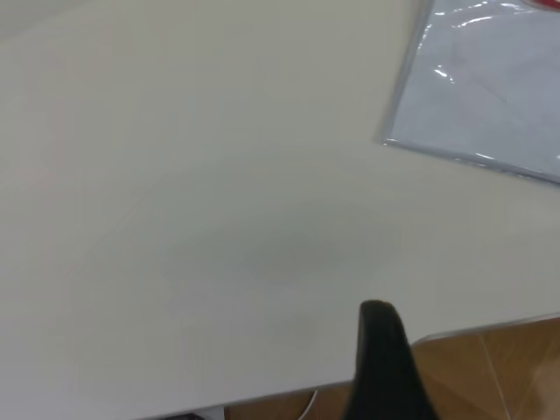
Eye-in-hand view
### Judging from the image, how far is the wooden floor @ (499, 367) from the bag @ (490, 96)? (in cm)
approx. 96.3 centimeters

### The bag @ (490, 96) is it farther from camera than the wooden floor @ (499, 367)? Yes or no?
no

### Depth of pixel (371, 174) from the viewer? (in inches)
approx. 21.1 inches

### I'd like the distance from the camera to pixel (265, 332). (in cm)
approx. 47.5 centimeters

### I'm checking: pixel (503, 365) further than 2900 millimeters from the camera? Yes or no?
no

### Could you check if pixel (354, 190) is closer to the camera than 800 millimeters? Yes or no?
yes

